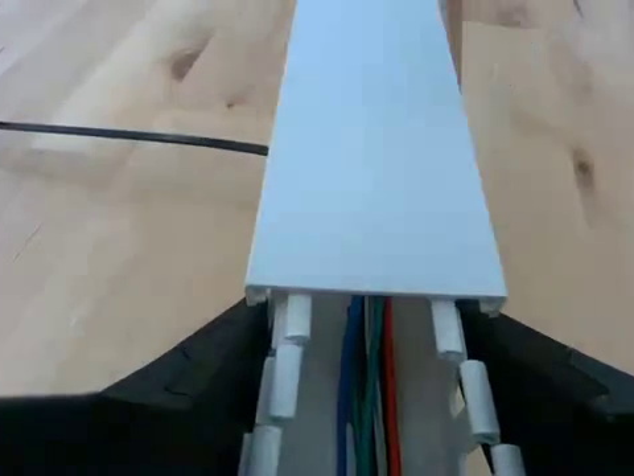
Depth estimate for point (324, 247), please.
8.5 cm
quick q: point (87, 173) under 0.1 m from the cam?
No
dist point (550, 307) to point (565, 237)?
3.4 cm
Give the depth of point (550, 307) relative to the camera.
14.4 cm
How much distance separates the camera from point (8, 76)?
21.7 cm
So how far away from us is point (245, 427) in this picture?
8.3 cm
